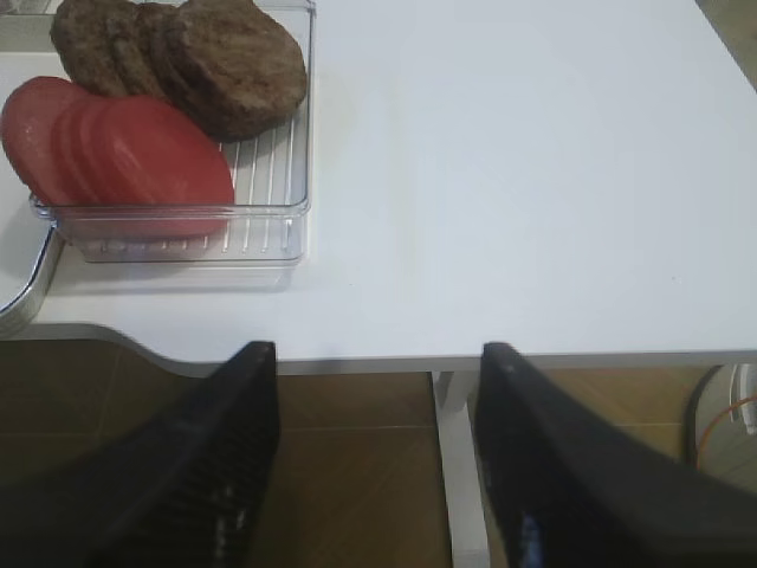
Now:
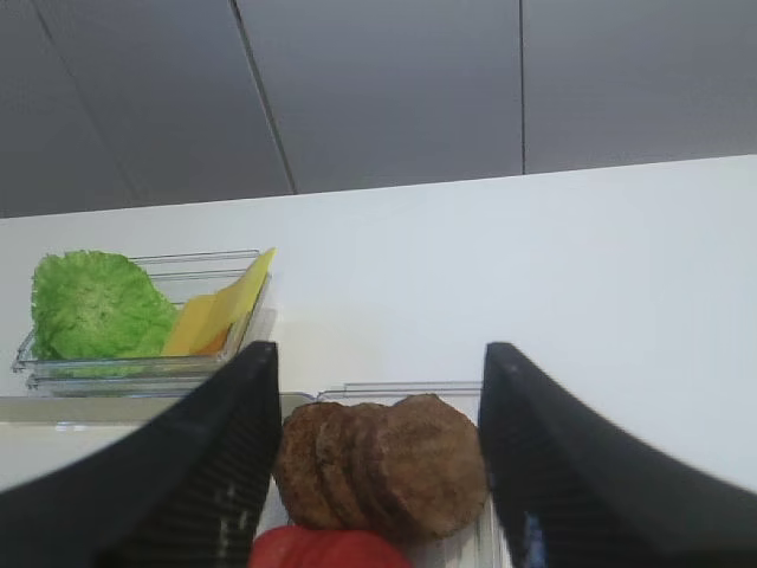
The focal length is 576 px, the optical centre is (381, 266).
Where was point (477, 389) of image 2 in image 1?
[297, 8]
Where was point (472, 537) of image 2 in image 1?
[285, 139]
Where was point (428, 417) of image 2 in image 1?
[241, 16]
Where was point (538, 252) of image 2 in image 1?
out of view
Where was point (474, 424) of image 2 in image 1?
[293, 36]
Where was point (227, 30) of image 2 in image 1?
out of view
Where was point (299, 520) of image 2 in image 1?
[87, 85]
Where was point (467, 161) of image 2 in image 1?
out of view
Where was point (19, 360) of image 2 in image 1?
out of view
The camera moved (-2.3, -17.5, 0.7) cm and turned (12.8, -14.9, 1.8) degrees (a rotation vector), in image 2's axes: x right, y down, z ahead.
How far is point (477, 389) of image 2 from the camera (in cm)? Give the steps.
Match in image 1: (297, 8)
Lens distortion: small
With the camera's turn undone = (297, 8) rotated by (-12.8, 14.9, -1.8) degrees = (443, 152)
Shift in y = 152 − 389 = -237 px
Pixels from centre = 152 − 266 = -114 px
Depth = (focal length × move down − pixels from centre × move ahead) / shift = (576 × (-17.5) − (-114) × 0.7) / (-237) = (-10080 − (-79.8)) / (-237) = -10000.2 / (-237) = 42.2 cm
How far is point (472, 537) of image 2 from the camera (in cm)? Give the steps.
Match in image 1: (285, 139)
Lens distortion: small
With the camera's turn undone = (285, 139) rotated by (-12.8, 14.9, -1.8) degrees = (435, 272)
Shift in y = 272 − 537 = -265 px
Pixels from centre = 272 − 266 = 6 px
Depth = (focal length × move down − pixels from centre × move ahead) / shift = (576 × (-17.5) − 6 × 0.7) / (-265) = (-10080 − 4.2) / (-265) = -10084.2 / (-265) = 38.1 cm
